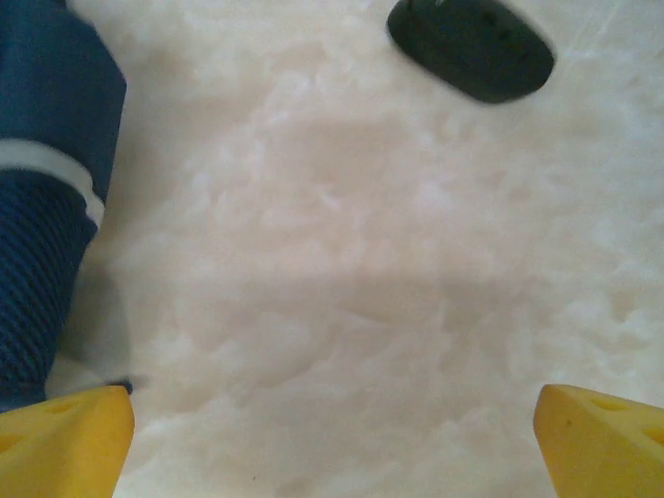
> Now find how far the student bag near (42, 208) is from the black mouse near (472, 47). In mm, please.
211
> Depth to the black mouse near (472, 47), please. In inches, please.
8.5
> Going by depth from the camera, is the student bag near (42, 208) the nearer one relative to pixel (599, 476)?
No.
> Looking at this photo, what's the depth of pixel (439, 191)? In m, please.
0.195
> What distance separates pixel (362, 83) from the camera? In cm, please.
23.2
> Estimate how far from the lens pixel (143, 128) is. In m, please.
0.221
